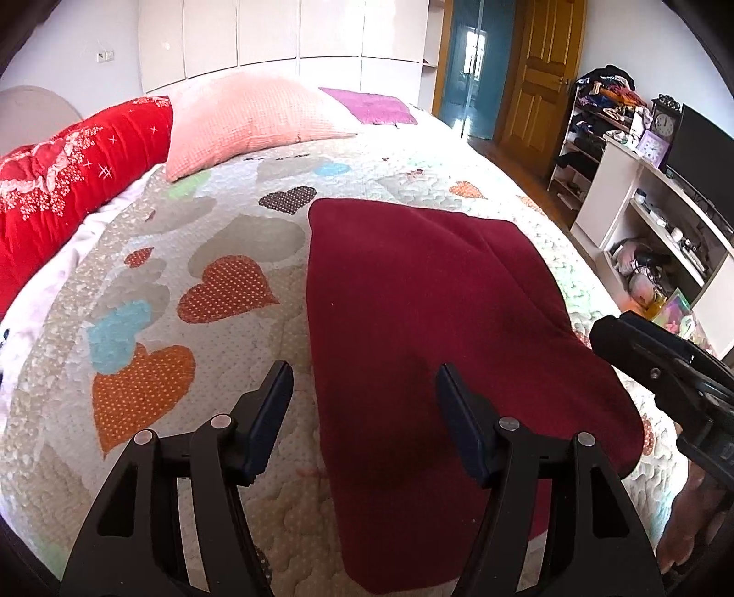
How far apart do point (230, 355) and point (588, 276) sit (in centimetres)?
39.6

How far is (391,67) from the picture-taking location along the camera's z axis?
1.400m

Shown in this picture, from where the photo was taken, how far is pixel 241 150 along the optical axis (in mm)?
446

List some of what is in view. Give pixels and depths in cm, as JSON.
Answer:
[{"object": "quilt", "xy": [220, 230], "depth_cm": 29.2}, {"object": "maroon garment", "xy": [413, 285], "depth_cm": 17.2}]

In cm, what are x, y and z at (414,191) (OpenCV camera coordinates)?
(7.2, -15.4, 37.1)

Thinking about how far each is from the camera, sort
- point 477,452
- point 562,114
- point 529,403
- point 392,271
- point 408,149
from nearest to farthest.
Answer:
point 477,452 < point 529,403 < point 392,271 < point 408,149 < point 562,114

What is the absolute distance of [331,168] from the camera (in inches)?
16.03

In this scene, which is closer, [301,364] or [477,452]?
[477,452]

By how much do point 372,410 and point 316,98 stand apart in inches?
22.29

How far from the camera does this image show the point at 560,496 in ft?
0.170

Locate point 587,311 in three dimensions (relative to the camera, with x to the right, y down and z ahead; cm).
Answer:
(24.3, 1.1, 23.5)

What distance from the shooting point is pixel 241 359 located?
0.603 ft

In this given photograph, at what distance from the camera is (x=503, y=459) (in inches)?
2.47

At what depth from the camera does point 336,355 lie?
0.148m

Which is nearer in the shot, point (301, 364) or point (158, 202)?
point (301, 364)

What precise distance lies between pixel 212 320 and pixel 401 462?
0.581ft

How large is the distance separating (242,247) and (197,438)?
24.0cm

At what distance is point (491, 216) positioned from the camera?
33.6 cm
